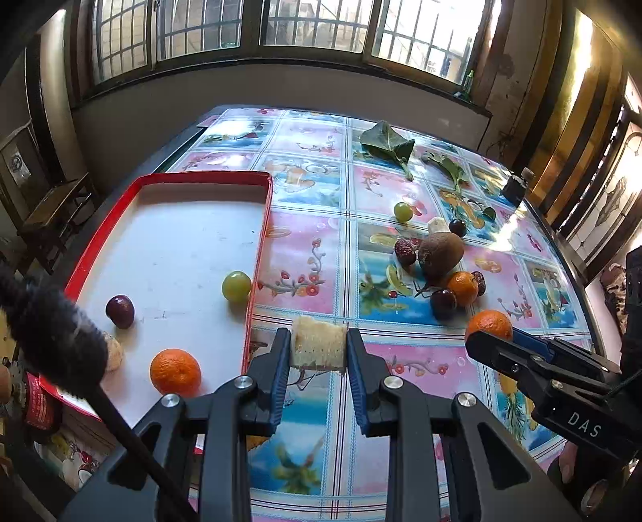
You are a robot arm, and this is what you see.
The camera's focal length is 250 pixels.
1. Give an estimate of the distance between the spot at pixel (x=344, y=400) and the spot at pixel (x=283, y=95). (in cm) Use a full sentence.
The distance from the spot at pixel (x=344, y=400) to the spot at pixel (x=283, y=95) is 131.8 cm.
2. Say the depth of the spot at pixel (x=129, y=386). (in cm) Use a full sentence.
The spot at pixel (x=129, y=386) sits 13.8 cm from the camera.
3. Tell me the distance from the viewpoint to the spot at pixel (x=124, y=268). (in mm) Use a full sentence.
The spot at pixel (x=124, y=268) has a depth from the camera of 203 mm.
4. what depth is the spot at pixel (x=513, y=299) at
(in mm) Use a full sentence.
The distance between the lens and the spot at pixel (x=513, y=299) is 247 mm.
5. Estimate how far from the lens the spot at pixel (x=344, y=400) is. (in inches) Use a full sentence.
The spot at pixel (x=344, y=400) appears at a camera distance of 6.5 in.
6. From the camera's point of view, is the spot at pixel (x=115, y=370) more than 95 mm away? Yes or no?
yes
